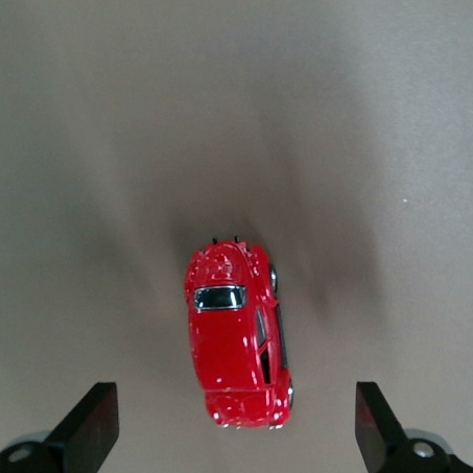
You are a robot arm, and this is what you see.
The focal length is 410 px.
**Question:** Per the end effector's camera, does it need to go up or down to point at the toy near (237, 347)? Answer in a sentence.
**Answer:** It's up.

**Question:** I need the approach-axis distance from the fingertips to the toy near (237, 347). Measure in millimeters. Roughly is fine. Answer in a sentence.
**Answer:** The toy near (237, 347) is 8 millimeters ahead.

